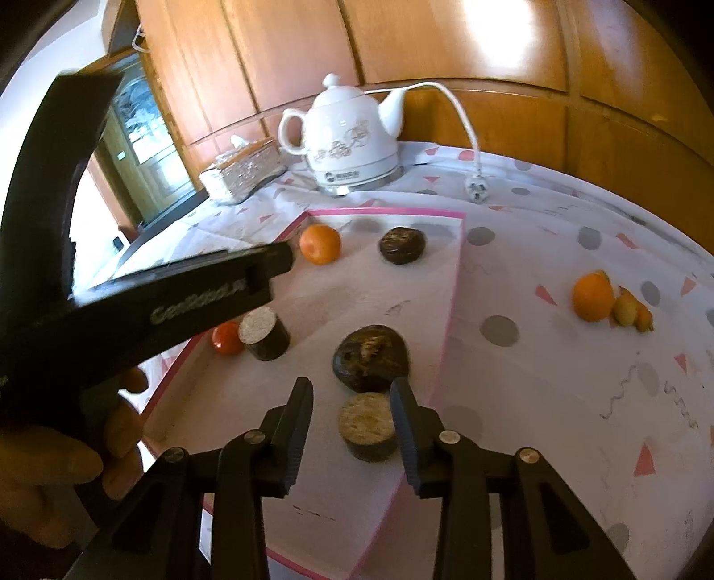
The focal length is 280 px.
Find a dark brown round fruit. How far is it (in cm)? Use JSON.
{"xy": [373, 357], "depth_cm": 15.9}
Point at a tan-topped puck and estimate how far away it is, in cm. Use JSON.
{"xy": [365, 425], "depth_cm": 13.2}
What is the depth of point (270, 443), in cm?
7.4
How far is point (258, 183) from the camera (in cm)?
53.8
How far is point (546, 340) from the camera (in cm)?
16.5
